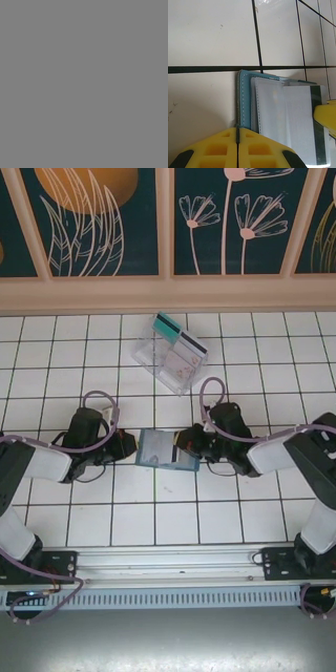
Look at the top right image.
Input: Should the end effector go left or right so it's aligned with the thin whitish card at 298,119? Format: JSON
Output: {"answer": "right"}
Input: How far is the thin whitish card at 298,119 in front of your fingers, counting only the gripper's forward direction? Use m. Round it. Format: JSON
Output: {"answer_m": 0.04}
